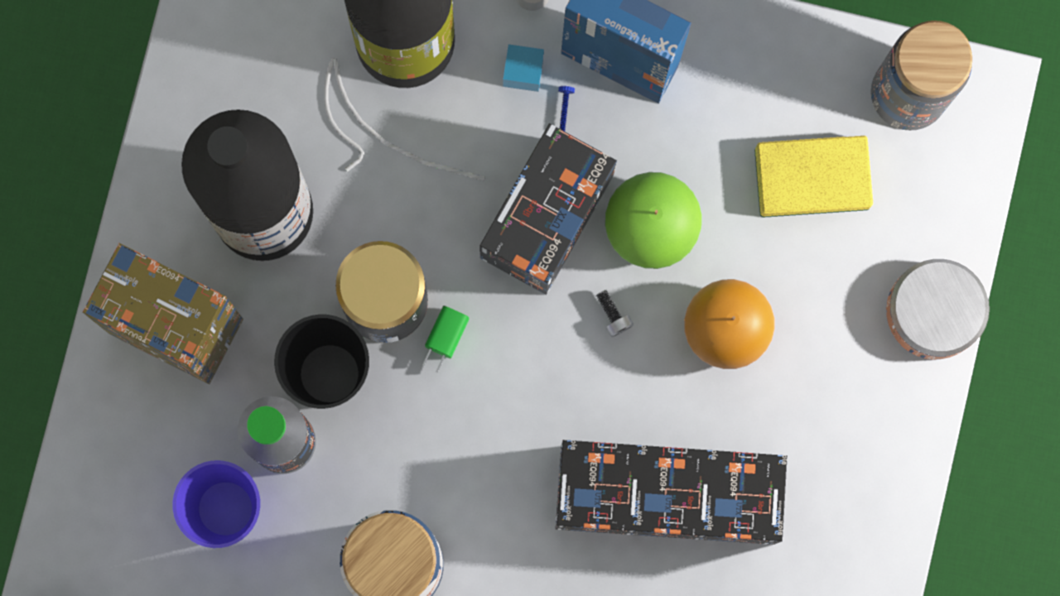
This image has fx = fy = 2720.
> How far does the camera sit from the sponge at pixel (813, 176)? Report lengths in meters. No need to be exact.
2.4 metres
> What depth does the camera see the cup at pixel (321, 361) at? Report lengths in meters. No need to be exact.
2.4 metres
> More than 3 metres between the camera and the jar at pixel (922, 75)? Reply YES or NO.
NO
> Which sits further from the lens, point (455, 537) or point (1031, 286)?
point (1031, 286)
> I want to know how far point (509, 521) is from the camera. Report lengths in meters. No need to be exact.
2.3 metres
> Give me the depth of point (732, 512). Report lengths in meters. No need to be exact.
2.3 metres
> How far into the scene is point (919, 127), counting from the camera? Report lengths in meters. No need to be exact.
2.4 metres
